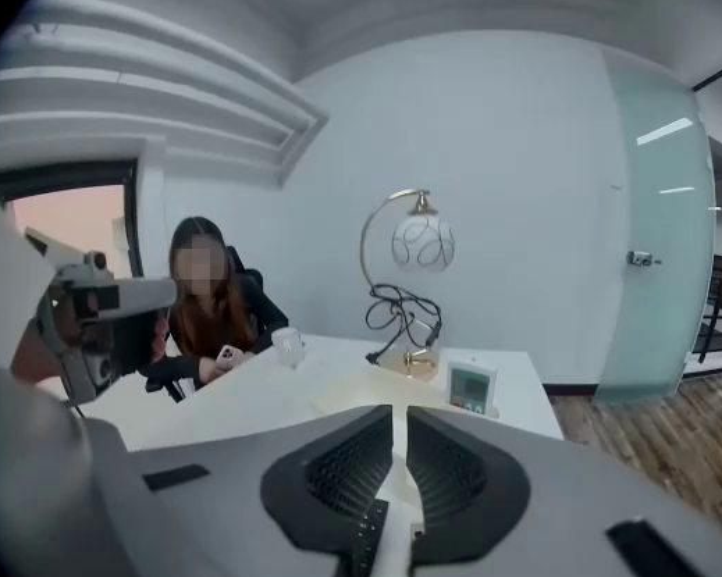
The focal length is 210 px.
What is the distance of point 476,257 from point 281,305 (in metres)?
1.497

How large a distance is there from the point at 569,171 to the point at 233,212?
6.697ft

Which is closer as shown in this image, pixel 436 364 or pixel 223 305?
pixel 436 364

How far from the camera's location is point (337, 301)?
1607 millimetres

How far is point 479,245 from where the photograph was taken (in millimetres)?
1053

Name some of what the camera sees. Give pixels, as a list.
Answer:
- remote [362, 552]

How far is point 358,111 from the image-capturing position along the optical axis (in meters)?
1.220

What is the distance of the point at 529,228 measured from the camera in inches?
35.43

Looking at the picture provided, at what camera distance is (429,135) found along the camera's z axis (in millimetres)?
1050

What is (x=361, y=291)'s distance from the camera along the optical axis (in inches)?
58.72

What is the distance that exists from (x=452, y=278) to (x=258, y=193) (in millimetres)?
1500

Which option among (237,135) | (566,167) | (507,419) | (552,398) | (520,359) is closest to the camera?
(507,419)

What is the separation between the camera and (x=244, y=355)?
0.758 m

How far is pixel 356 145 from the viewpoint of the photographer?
127.6cm

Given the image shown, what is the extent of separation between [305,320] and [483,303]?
1422mm

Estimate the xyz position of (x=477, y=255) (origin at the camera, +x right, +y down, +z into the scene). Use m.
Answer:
(0.651, -0.200, 1.067)

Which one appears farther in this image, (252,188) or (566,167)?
(252,188)

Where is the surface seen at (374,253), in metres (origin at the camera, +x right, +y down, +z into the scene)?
(0.088, -0.229, 1.375)
